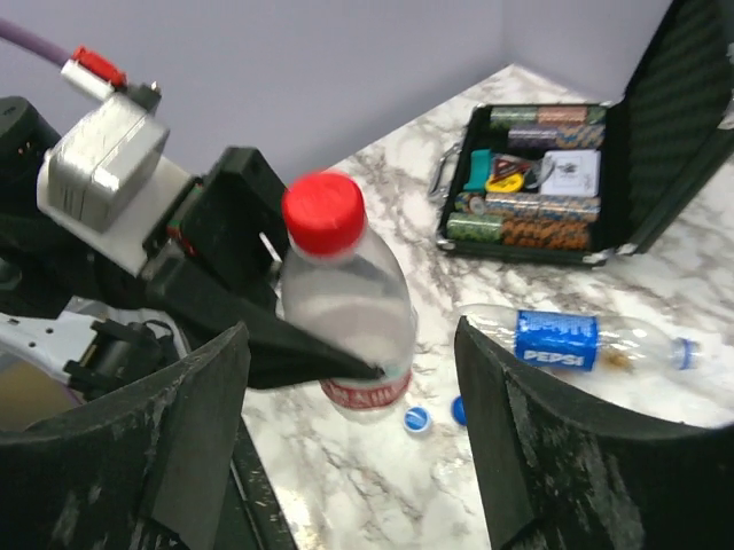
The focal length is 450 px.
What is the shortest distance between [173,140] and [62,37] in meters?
0.172

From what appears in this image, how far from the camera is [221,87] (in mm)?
642

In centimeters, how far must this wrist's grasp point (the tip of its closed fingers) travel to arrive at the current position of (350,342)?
7.8

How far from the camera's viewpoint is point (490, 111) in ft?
2.345

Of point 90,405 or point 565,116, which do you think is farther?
point 565,116

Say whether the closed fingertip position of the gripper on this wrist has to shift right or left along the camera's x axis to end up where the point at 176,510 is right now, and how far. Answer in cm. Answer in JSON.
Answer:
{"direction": "left", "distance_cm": 3.4}

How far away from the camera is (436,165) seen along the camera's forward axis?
72.2 cm

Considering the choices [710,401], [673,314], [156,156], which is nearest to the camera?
[156,156]

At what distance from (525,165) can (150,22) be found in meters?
0.525

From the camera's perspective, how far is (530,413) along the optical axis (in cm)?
8.2

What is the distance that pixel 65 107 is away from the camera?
558 mm

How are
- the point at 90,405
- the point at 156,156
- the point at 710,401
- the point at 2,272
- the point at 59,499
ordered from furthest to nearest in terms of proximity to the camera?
1. the point at 710,401
2. the point at 2,272
3. the point at 156,156
4. the point at 90,405
5. the point at 59,499

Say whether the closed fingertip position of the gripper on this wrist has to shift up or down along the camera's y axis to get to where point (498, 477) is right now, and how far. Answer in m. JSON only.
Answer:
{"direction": "down", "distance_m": 0.027}

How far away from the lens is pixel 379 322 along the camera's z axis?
222 millimetres

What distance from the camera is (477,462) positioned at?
4.87 inches

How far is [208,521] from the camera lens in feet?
0.361

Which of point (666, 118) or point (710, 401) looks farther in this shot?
point (666, 118)

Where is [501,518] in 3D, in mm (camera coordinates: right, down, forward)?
(30, 55, 101)

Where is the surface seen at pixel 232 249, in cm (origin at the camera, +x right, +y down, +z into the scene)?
(-7.4, -1.5, 24.1)

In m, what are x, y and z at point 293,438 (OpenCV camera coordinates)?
(-0.086, 0.181, 0.504)

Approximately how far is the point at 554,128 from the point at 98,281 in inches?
24.12

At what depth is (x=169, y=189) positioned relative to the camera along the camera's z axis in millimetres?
218

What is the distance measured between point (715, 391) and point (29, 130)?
57.6 centimetres

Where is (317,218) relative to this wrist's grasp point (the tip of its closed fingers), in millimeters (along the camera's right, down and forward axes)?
(-13, -41, 12)

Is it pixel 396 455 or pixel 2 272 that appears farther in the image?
pixel 396 455

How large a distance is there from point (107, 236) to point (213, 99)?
0.525 meters

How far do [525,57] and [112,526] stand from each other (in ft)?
3.071
